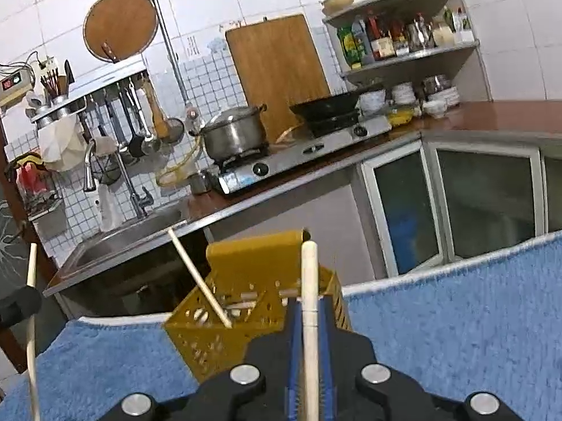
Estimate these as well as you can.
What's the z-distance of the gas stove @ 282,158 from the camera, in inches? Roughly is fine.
Around 48in.
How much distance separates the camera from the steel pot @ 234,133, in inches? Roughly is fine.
Around 49in.
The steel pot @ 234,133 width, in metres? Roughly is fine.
Something like 0.23m.
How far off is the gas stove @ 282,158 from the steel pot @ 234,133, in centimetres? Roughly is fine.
Best guess: 21cm.
